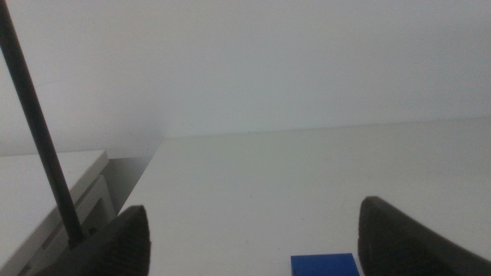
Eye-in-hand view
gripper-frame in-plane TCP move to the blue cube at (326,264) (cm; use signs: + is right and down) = [+5.8, +12.1]
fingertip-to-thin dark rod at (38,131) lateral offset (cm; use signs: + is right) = -23.8
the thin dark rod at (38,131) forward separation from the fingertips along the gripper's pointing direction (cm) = 27.5
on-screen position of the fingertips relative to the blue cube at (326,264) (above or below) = above
